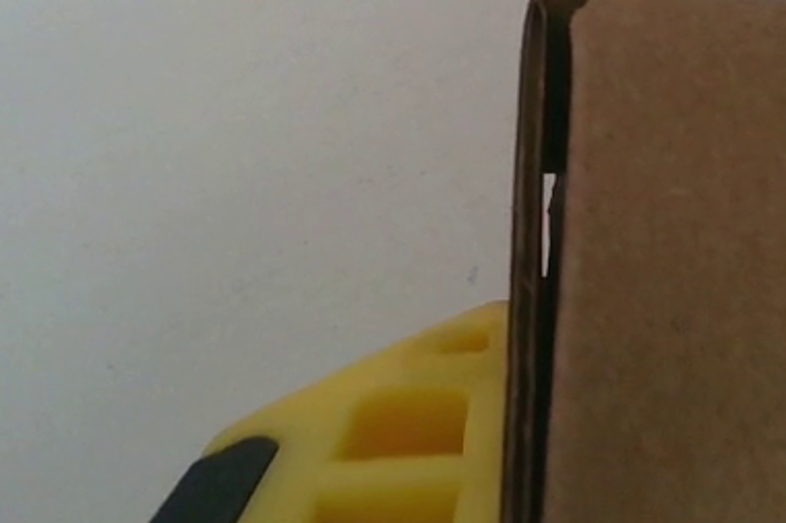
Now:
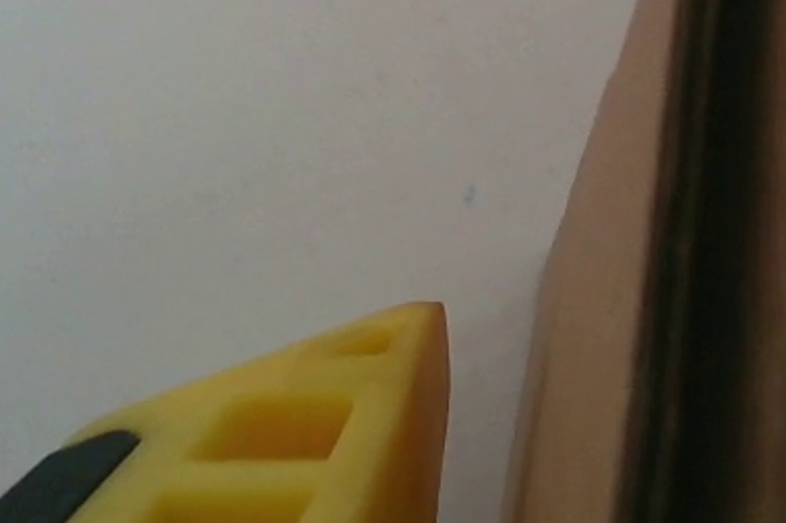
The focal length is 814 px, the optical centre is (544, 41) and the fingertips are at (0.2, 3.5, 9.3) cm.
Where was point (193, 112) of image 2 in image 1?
[226, 210]
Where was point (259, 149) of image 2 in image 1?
[285, 241]
